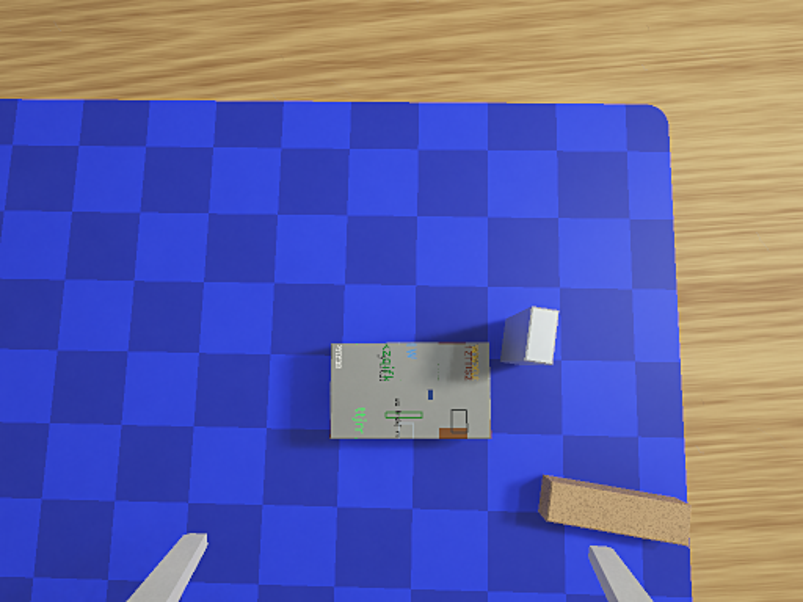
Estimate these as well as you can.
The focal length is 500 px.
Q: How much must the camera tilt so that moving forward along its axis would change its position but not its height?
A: 83°
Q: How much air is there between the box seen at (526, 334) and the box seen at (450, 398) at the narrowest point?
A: 0.4 in
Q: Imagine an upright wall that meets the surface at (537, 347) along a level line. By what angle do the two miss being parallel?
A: 89°
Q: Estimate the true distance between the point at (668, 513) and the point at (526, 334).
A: 5.2 in
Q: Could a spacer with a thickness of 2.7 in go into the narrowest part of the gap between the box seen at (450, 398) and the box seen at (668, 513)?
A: no
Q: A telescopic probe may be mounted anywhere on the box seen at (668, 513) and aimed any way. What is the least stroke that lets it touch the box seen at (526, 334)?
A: 2.5 in
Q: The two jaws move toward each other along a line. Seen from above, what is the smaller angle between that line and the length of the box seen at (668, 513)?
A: 8°
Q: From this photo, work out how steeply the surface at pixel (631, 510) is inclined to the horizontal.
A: 0°
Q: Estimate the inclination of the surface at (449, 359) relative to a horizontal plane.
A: 0°
